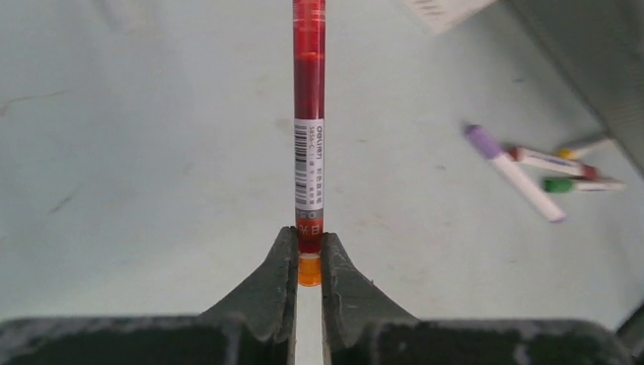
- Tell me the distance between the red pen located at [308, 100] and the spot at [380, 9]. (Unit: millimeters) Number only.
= 208
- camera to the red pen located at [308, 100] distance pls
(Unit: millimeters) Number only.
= 129
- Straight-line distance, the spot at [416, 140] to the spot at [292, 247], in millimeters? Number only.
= 201
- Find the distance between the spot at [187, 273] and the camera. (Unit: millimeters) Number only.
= 214
